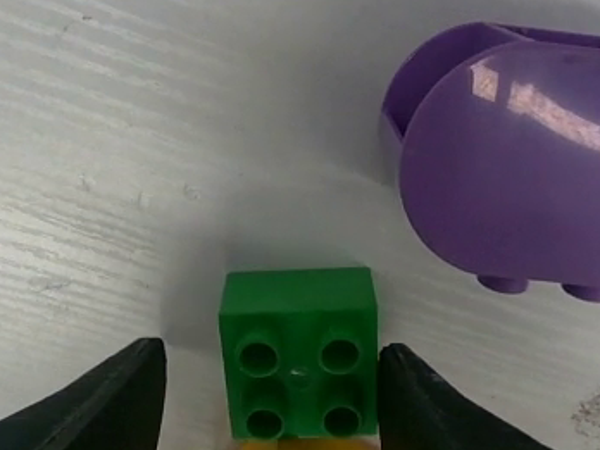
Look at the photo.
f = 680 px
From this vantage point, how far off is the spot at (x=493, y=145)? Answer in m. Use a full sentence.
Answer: The spot at (x=493, y=145) sits 0.104 m from the camera.
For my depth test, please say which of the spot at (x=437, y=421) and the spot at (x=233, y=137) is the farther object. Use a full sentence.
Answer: When the spot at (x=437, y=421) and the spot at (x=233, y=137) are compared by camera distance, the farther is the spot at (x=233, y=137).
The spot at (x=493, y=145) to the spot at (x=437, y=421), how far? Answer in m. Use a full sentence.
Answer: The estimated distance from the spot at (x=437, y=421) to the spot at (x=493, y=145) is 0.042 m.
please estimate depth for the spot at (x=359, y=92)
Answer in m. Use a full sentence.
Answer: The spot at (x=359, y=92) sits 0.133 m from the camera.
